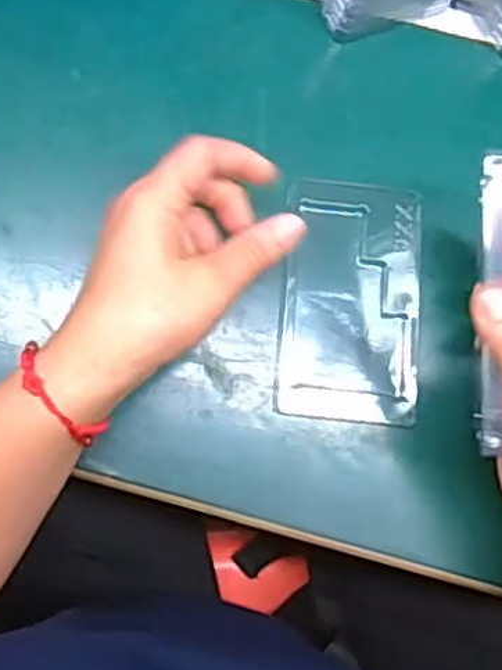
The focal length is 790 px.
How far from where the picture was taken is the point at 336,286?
17.30 inches

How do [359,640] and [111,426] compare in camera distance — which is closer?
[111,426]

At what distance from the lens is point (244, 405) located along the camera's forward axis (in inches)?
16.85

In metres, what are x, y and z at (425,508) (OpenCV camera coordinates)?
(0.089, 0.088, 0.439)

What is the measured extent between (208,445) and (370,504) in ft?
0.294

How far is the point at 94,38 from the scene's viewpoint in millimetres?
437

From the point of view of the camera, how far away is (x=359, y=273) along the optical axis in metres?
0.440

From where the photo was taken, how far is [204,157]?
35.4 centimetres

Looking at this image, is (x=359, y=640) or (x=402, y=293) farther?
(x=359, y=640)

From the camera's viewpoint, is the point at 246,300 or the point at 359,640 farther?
the point at 359,640

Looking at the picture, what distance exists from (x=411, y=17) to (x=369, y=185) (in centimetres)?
11.2

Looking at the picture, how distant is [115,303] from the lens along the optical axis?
1.094 ft

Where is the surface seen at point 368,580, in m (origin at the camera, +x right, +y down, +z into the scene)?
(0.073, 0.155, 0.545)

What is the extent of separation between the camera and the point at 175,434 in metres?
0.421

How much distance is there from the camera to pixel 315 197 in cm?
43.7

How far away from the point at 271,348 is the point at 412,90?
0.567ft

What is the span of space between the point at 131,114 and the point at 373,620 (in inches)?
13.63

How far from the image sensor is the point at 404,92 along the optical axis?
454mm

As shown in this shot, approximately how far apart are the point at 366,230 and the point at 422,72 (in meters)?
0.106

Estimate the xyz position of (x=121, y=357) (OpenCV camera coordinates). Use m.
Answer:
(-0.055, 0.009, 0.335)

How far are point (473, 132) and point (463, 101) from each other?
20 mm
